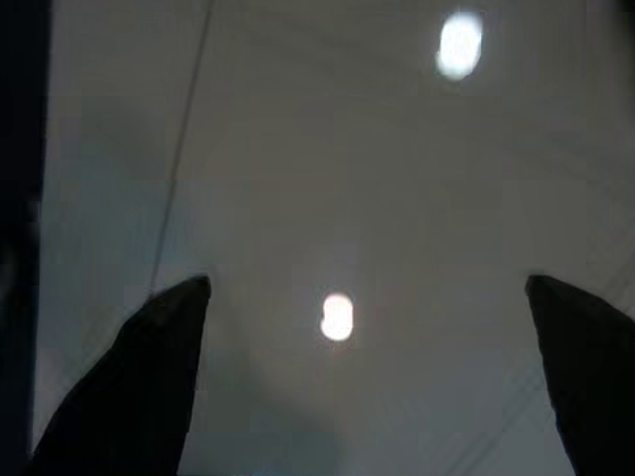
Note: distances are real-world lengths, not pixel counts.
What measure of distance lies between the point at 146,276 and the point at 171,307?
767 millimetres

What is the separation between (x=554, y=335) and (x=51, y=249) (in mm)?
885

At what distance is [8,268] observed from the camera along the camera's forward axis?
2.785 feet

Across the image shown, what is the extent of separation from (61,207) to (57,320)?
0.683 ft

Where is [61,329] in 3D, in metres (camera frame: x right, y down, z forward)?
(-0.430, 0.154, 0.915)

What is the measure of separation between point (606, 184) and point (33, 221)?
801 millimetres

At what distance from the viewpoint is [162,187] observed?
74.6 centimetres

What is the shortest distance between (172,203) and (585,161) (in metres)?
0.525

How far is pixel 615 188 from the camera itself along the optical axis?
571 mm

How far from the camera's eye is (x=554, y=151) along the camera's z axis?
1.877ft

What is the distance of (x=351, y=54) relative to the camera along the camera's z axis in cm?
58.0

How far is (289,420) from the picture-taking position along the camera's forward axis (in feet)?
2.837

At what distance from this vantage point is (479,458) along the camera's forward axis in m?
0.790

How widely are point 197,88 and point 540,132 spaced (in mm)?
397

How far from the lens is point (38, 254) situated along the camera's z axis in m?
0.867

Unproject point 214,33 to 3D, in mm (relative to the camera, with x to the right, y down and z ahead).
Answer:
(-115, -230, 610)

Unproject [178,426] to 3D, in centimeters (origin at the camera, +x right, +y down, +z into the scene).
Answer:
(-2.5, 3.3, 9.5)

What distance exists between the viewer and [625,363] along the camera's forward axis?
0.268 ft
